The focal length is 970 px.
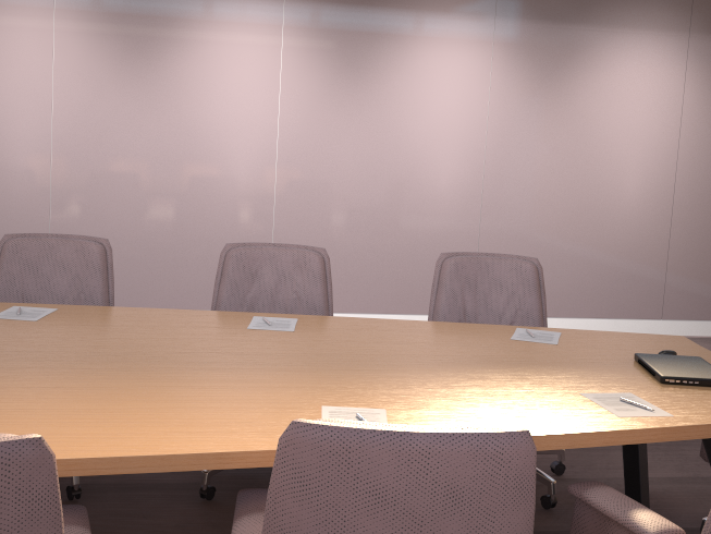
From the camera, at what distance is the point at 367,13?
6863 mm

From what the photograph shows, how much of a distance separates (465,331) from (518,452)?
1847 mm

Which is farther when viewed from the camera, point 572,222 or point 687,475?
point 572,222

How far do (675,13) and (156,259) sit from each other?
4298 millimetres

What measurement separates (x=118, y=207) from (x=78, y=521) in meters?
4.89

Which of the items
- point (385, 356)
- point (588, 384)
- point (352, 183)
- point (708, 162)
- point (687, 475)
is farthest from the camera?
point (708, 162)

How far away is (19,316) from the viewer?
343 centimetres

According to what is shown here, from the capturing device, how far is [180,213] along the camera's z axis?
6818 mm

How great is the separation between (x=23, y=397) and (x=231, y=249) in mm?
1853

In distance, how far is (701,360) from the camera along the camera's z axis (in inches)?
129

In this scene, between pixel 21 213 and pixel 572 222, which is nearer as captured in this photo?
pixel 21 213

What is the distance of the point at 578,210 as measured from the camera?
7403 millimetres

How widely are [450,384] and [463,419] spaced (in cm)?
35

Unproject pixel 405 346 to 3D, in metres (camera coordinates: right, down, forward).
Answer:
(0.17, 0.27, 3.35)

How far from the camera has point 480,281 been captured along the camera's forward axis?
436 cm

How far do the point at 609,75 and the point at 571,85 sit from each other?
0.31 meters

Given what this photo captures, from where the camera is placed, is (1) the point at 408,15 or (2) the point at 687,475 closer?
(2) the point at 687,475

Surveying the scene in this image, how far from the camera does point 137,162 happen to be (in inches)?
264

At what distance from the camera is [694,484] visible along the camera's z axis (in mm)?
4349

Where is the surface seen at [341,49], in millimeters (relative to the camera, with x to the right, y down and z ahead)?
(-101, -1553, 6865)

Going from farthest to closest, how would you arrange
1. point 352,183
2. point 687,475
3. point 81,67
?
1. point 352,183
2. point 81,67
3. point 687,475

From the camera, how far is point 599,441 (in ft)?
8.20

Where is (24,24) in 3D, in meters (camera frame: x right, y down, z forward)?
(-2.23, -1.63, 6.42)
